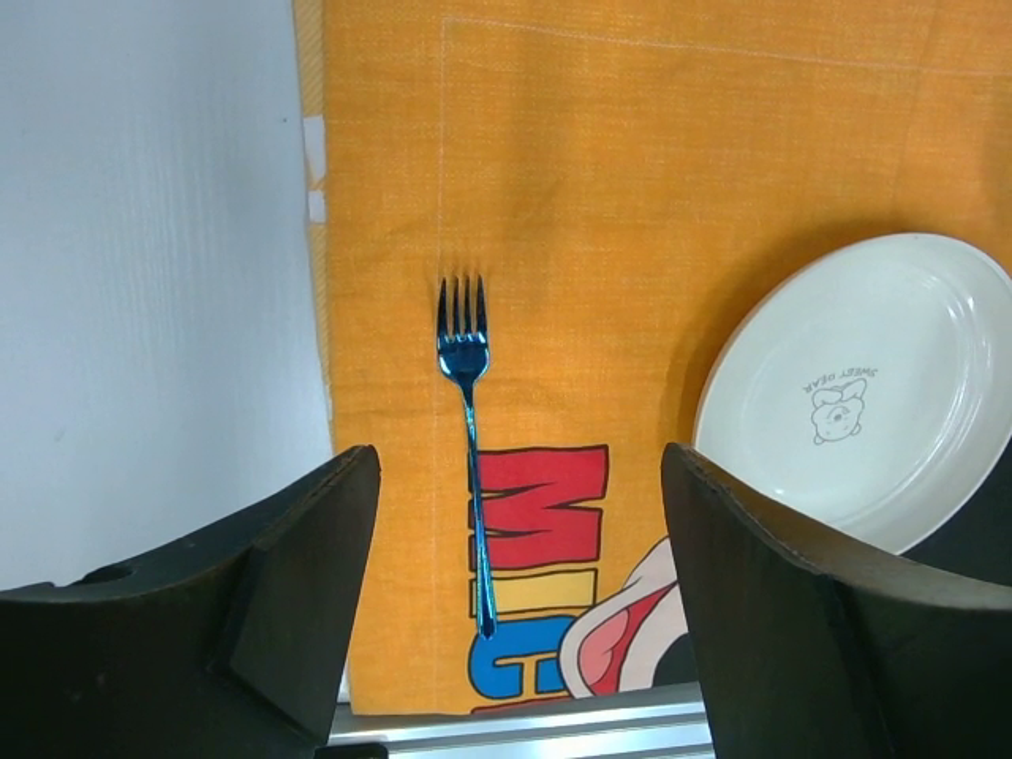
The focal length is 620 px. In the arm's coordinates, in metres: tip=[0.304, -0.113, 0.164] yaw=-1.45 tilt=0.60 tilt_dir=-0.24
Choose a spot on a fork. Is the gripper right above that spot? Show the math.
Fork: pixel (462, 348)
Where the gripper would land: (447, 327)
Offset right in the image ≈ 0.007 m
Offset up in the image ≈ -0.010 m
Image right, in the arm's axes = (cos(yaw), sin(yaw)) = (cos(-1.45), sin(-1.45)) = (0.121, -0.993)
Image up, in the arm's axes = (-sin(yaw), cos(yaw)) = (0.993, 0.121)
Move = offset right × image right + offset up × image up = 0.007 × (0.121, -0.993) + (-0.010) × (0.993, 0.121) = (-0.009, -0.008) m
Target = tip + move = (0.304, -0.113) + (-0.009, -0.008) = (0.295, -0.121) m
Length of the move = √((-0.009)² + (-0.008)²) = 0.012 m
Lined up (within 0.02 m)? 0.012 < 0.02, so yes
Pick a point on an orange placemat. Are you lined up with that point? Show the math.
Orange placemat: pixel (634, 162)
Where the gripper would land: (447, 327)
Offset right in the image ≈ 0.086 m
Offset up in the image ≈ 0.072 m
Image right, in the arm's axes = (cos(yaw), sin(yaw)) = (cos(-1.45), sin(-1.45)) = (0.121, -0.993)
Image up, in the arm's axes = (-sin(yaw), cos(yaw)) = (0.993, 0.121)
Move = offset right × image right + offset up × image up = 0.086 × (0.121, -0.993) + 0.072 × (0.993, 0.121) = (0.082, -0.077) m
Target = tip + move = (0.304, -0.113) + (0.082, -0.077) = (0.386, -0.190) m
Length of the move = √(0.082² + (-0.077)²) = 0.112 m
Lined up (within 0.02 m)? 0.112 ≥ 0.02, so no
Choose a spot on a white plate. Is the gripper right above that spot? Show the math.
White plate: pixel (859, 399)
Where the gripper would land: (447, 327)
Offset right in the image ≈ 0.229 m
Offset up in the image ≈ -0.054 m
Image right, in the arm's axes = (cos(yaw), sin(yaw)) = (cos(-1.45), sin(-1.45)) = (0.121, -0.993)
Image up, in the arm's axes = (-sin(yaw), cos(yaw)) = (0.993, 0.121)
Move = offset right × image right + offset up × image up = 0.229 × (0.121, -0.993) + (-0.054) × (0.993, 0.121) = (-0.026, -0.234) m
Target = tip + move = (0.304, -0.113) + (-0.026, -0.234) = (0.278, -0.347) m
Length of the move = √((-0.026)² + (-0.234)²) = 0.235 m
Lined up (within 0.02 m)? 0.235 ≥ 0.02, so no
